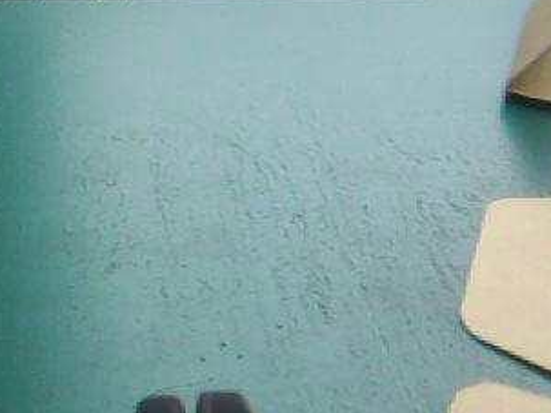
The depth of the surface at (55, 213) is 48.8 centimeters.
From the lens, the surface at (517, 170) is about 56.4 centimeters away.
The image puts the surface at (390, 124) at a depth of 60.2 centimeters.
